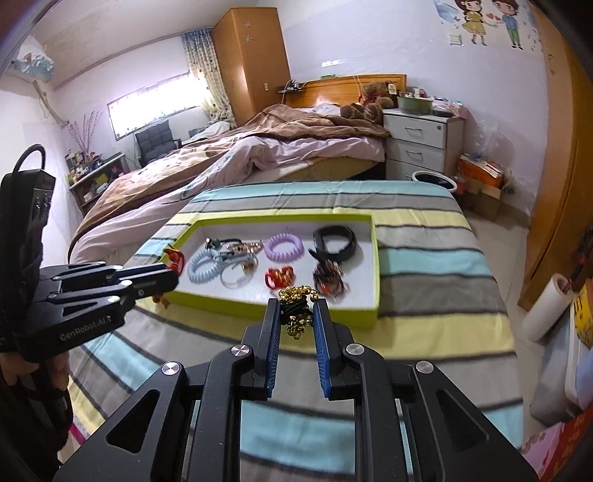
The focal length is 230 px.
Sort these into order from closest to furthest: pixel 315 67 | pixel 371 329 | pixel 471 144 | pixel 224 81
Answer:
pixel 371 329 → pixel 471 144 → pixel 315 67 → pixel 224 81

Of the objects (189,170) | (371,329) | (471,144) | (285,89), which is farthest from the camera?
(285,89)

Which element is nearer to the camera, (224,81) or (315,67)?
(315,67)

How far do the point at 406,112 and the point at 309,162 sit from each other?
64.9 centimetres

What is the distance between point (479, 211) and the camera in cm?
107.0

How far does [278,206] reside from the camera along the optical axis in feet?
1.370

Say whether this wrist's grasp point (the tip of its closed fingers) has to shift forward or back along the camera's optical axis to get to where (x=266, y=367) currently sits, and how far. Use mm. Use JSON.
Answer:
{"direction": "back", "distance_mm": 56}

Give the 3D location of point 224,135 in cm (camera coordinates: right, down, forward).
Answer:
(-68.3, -110.0, 195.3)

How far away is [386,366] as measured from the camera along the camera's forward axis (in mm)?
69

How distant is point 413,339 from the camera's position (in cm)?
17.6

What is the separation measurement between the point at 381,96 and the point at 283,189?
1279mm

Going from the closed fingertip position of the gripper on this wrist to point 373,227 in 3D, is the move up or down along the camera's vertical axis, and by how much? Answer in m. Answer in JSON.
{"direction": "up", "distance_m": 0.063}

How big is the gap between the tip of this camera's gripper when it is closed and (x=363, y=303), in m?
0.115

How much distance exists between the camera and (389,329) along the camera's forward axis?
19.2 centimetres

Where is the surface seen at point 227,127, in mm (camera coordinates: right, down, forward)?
(-823, -1496, 2440)

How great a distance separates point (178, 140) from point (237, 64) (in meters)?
1.117

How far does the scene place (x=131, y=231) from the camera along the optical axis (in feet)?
2.076

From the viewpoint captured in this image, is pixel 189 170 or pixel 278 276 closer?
pixel 278 276

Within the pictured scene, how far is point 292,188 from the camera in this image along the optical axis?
1.535ft

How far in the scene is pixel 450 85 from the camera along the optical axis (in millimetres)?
942

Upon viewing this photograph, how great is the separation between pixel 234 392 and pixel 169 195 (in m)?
0.829

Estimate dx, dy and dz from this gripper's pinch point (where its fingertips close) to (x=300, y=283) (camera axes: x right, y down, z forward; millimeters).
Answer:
(5, 2, 127)

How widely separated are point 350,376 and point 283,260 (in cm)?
22.3

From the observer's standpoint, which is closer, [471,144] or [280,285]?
[280,285]

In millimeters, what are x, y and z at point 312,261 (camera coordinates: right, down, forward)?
(22, 15, 282)

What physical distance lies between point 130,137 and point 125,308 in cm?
306.0

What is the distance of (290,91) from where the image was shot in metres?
2.020
